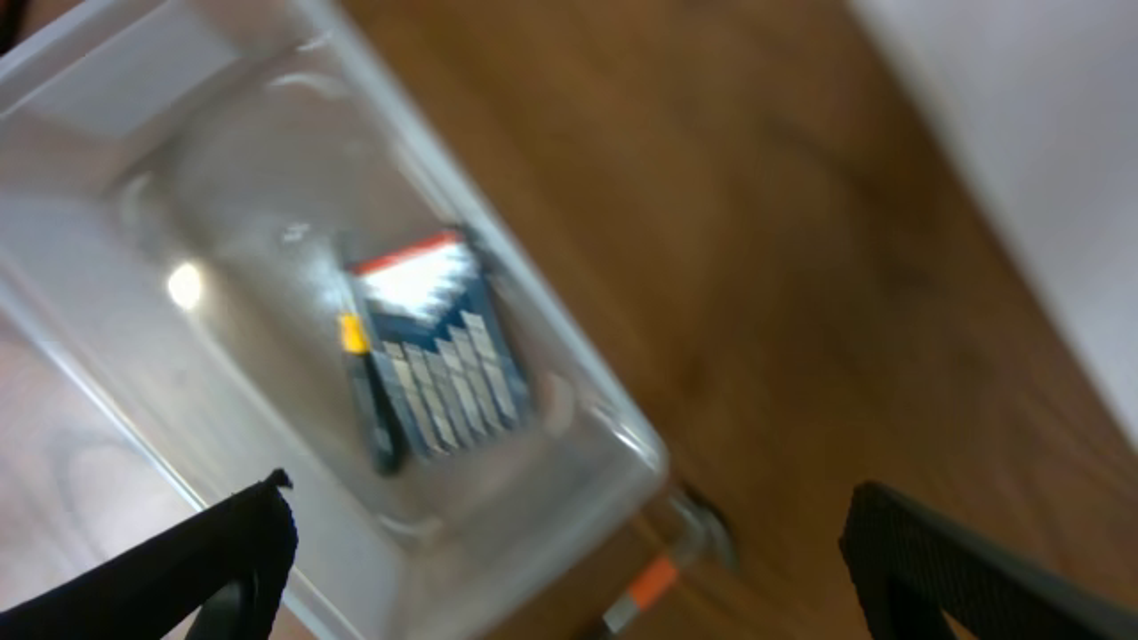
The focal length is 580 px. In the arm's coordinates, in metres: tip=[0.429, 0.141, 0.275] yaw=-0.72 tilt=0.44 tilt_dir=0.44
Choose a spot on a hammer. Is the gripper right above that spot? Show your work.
Hammer: pixel (705, 541)
Spot straight below the gripper: (483, 361)
Offset right in the picture ≈ 0.155 m
Offset up in the picture ≈ -0.130 m
Picture right, in the arm's axes = (cos(yaw), sin(yaw)) = (cos(-0.72), sin(-0.72)) = (0.752, -0.659)
Picture up, in the arm's axes = (-sin(yaw), cos(yaw)) = (0.659, 0.752)
Move = offset right * picture right + offset up * picture up = 0.155 * (0.752, -0.659) + (-0.130) * (0.659, 0.752) = (0.031, -0.200) m
New position = tip + move = (0.429, 0.141) + (0.031, -0.200) = (0.460, -0.059) m
Length of the move = sqrt(0.031^2 + (-0.200)^2) = 0.202 m
Lined up (within 0.02 m)? 0.202 >= 0.02, so no
